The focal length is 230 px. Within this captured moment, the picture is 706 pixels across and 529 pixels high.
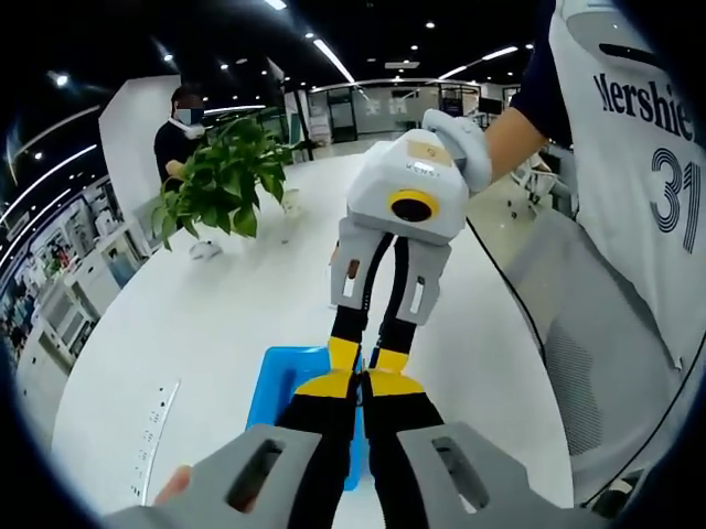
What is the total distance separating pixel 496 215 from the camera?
7.130 feet

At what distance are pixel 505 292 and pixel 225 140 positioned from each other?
0.681 metres

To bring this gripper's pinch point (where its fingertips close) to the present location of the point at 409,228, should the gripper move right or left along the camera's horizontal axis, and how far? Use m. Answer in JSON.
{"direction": "right", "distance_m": 0.031}

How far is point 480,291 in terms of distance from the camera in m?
0.368

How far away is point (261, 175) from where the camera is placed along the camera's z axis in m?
0.465

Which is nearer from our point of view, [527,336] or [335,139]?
[527,336]

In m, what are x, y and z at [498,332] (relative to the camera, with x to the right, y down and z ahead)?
(0.212, 0.100, 0.295)

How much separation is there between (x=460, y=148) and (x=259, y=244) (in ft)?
1.966

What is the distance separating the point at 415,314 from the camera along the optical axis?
0.153 m

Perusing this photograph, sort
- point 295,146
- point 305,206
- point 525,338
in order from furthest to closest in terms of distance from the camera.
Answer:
point 295,146 > point 305,206 > point 525,338

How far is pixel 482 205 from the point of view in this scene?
7.897 feet

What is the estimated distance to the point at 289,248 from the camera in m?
0.570

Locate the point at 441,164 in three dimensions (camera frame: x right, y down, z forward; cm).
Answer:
(4.4, -5.3, 10.8)

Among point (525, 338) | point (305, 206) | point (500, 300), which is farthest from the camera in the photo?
point (305, 206)

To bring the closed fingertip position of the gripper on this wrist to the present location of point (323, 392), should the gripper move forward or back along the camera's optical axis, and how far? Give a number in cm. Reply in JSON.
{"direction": "back", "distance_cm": 3.2}

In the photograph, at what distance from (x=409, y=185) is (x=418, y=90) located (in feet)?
22.211

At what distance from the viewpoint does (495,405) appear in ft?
0.689

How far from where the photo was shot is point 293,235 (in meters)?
0.627

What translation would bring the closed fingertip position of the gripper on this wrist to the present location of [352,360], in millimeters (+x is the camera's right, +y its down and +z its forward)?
(-7, 4, 29)

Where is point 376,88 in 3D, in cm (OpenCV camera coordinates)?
(51.4, -473.6, 488.0)

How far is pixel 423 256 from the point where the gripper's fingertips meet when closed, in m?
0.092

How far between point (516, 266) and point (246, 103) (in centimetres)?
610.2

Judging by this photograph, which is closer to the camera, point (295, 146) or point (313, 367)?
point (313, 367)

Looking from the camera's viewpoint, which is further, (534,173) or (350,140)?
(350,140)

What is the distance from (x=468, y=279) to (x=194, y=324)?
54.9 centimetres

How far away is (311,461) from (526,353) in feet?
1.117

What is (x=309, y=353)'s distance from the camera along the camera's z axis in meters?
0.268
